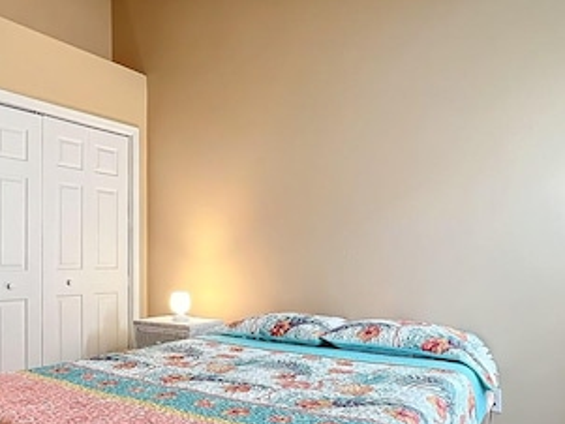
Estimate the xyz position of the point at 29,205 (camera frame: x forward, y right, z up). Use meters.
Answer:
(3.44, -1.65, 0.04)

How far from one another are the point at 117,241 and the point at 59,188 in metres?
0.64

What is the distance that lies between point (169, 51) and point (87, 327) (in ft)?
7.09

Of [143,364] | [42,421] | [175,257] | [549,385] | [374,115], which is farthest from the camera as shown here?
[175,257]

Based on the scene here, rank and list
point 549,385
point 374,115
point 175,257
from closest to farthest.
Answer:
point 549,385, point 374,115, point 175,257

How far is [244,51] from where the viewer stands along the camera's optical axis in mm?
3945

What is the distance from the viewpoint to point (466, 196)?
10.5 feet

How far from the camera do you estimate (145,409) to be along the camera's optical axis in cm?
167

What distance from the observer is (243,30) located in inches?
156

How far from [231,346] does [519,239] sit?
1611mm

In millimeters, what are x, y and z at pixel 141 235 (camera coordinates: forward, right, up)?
(4258, -1125, -191)

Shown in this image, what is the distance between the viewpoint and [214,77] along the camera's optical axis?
406 cm

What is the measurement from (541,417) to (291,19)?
2776mm

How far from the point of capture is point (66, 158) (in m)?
3.72

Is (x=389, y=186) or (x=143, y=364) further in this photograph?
(x=389, y=186)

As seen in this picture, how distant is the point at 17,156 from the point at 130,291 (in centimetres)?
135

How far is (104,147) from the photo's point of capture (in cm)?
401

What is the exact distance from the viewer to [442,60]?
3.34m

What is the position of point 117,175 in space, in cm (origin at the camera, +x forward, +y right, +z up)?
(411, -127, 27)

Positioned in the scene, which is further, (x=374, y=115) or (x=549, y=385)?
(x=374, y=115)

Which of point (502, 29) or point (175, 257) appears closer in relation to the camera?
point (502, 29)

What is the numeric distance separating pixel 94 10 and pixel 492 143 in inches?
124

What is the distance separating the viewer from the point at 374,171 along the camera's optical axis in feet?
11.3
